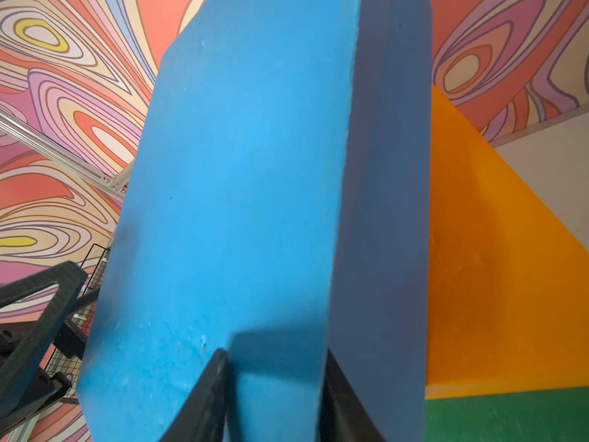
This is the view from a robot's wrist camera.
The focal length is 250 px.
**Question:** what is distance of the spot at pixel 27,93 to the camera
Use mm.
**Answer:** 544 mm.

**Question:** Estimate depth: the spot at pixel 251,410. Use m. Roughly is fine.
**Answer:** 0.08 m.

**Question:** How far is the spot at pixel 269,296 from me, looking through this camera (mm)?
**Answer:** 88 mm.

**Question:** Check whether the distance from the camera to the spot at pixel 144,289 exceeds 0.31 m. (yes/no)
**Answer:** No.

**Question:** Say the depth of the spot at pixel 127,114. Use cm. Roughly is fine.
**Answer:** 58 cm.

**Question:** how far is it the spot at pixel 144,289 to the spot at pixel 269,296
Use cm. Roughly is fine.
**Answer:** 12 cm.

